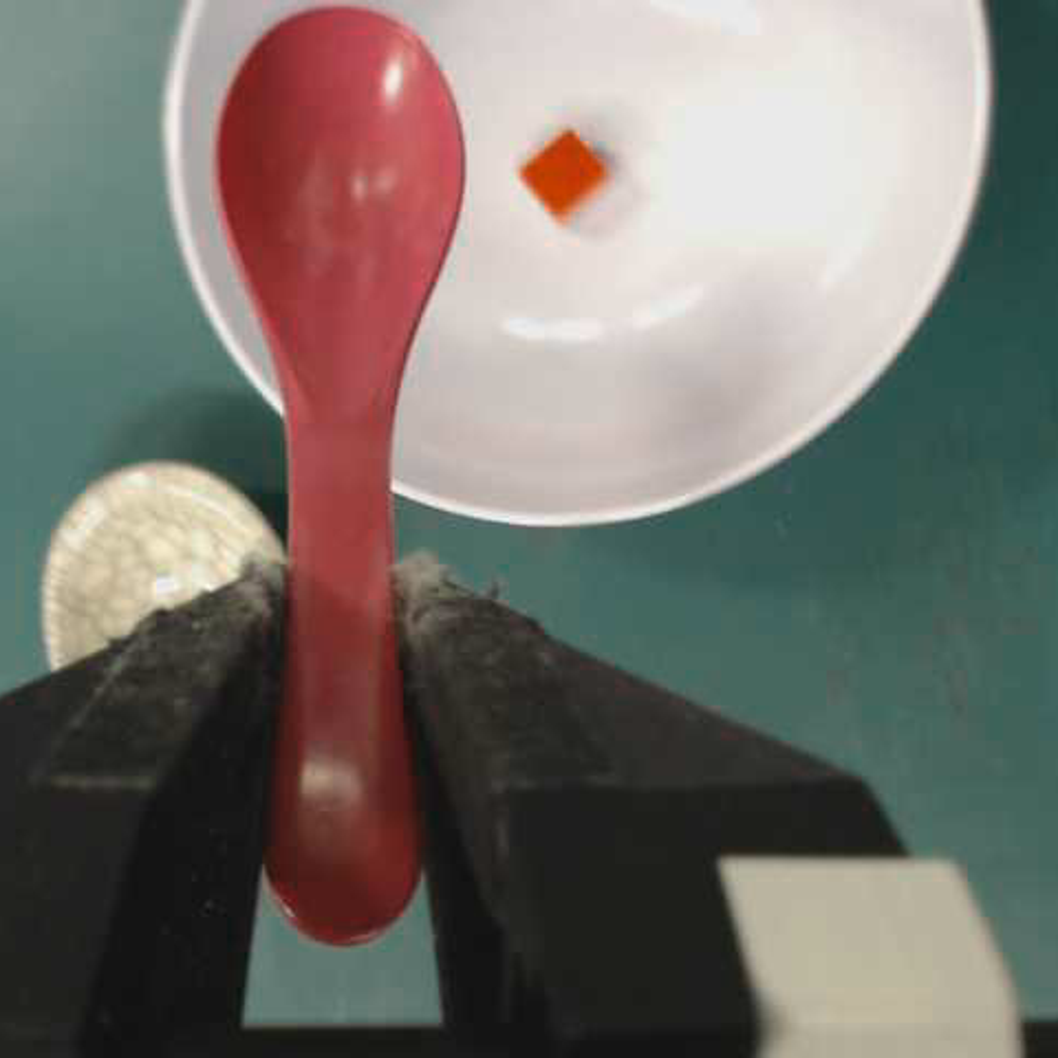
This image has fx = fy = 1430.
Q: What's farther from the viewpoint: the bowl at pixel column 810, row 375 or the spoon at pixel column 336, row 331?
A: bowl
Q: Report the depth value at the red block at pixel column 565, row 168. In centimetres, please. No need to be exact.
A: 31
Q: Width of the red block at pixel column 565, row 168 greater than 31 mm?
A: No
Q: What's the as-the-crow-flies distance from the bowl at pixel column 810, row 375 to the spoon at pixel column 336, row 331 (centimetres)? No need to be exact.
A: 14
